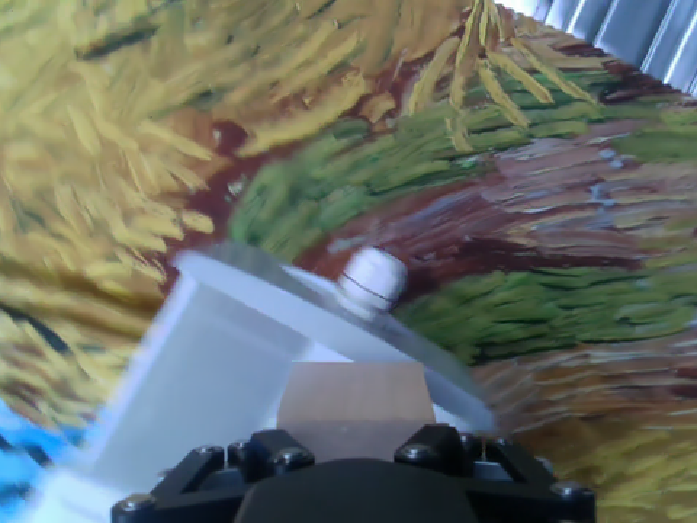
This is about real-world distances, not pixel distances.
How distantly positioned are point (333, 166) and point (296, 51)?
8.4cm

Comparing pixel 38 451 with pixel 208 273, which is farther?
pixel 38 451

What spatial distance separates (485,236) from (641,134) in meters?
0.13

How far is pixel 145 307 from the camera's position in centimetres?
48.9

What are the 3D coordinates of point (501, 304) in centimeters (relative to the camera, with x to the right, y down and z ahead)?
(11.5, 3.2, 48.8)

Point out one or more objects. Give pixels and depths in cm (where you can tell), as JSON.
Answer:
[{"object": "drawer", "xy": [209, 369], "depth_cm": 38.9}, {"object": "block", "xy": [355, 403]}]

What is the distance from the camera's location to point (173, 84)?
18.51 inches

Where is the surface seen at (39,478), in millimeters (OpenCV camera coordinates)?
(-232, 163, 505)

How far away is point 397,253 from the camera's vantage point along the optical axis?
0.48 metres

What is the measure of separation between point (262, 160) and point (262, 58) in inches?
2.81

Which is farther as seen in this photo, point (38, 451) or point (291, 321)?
point (38, 451)

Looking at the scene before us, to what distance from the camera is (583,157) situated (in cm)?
47.4

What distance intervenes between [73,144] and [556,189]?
0.35 m

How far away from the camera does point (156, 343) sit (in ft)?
1.03

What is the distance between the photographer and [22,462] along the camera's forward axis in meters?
0.50

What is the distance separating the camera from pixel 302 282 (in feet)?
1.11

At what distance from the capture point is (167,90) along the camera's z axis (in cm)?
47.1

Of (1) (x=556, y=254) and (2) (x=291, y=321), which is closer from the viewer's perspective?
(2) (x=291, y=321)
